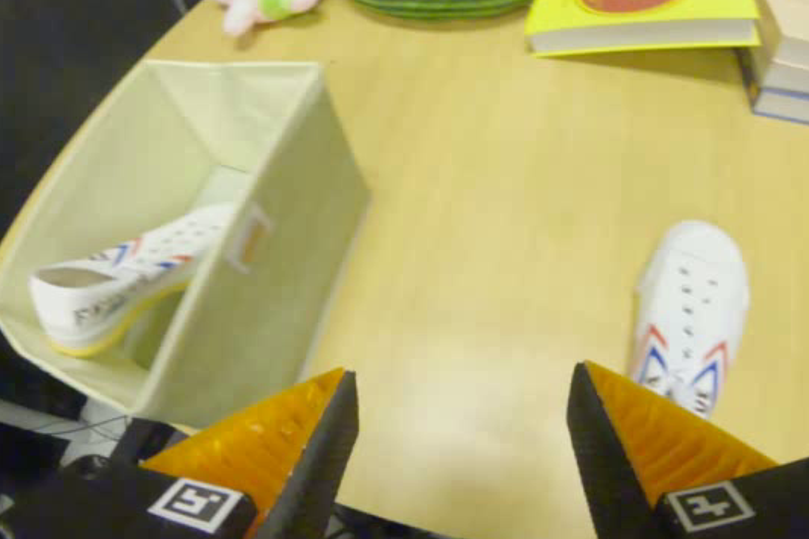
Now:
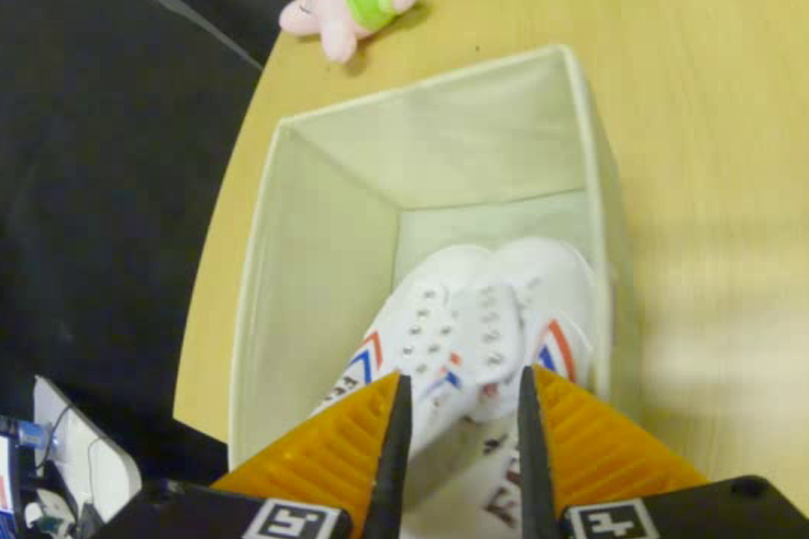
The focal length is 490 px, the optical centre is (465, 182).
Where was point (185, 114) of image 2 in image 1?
[107, 35]
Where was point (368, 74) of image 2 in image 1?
[243, 55]
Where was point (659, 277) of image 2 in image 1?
[339, 277]
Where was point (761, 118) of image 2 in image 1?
[494, 185]
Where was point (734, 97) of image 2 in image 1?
[484, 162]
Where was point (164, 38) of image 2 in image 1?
out of view
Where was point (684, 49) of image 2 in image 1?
[473, 112]
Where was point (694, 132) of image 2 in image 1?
[433, 178]
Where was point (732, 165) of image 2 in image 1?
[445, 213]
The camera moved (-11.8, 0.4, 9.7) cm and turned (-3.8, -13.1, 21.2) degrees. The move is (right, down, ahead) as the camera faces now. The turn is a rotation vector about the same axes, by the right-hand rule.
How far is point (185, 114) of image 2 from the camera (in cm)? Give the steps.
Same point in image 1: (107, 35)
Lens distortion: too large to triangulate
Estimated depth ≈ 91.4 cm
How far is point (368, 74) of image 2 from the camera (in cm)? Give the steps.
Same point in image 1: (243, 55)
Lens distortion: too large to triangulate
Estimated depth ≈ 60.3 cm
